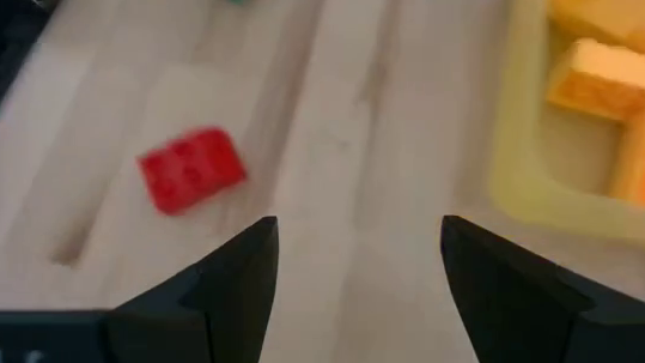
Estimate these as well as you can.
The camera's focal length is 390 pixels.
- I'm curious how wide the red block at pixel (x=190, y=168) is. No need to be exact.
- 5 centimetres or so.
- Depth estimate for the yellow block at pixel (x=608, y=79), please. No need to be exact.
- Around 18 centimetres.
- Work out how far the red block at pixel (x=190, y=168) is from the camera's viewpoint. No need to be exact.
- Roughly 19 centimetres.
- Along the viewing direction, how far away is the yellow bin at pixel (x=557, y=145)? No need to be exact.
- That's 20 centimetres.
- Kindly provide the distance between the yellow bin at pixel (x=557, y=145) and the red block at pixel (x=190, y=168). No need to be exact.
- My estimate is 19 centimetres.
